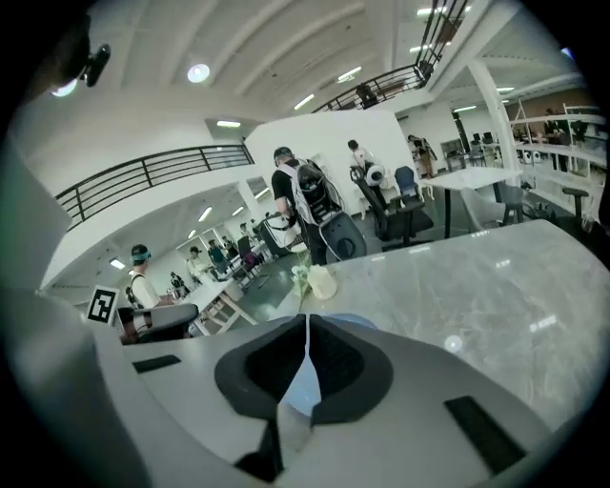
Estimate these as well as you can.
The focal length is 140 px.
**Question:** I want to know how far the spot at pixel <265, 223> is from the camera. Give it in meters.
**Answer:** I'd say 3.349 meters.

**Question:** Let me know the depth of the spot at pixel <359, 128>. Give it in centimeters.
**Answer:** Close to 259.7 centimeters.

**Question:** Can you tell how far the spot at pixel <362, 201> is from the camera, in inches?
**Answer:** About 129.4 inches from the camera.

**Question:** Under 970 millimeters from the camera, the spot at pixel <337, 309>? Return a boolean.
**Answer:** true

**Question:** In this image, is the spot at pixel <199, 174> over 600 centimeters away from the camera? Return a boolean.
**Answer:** false

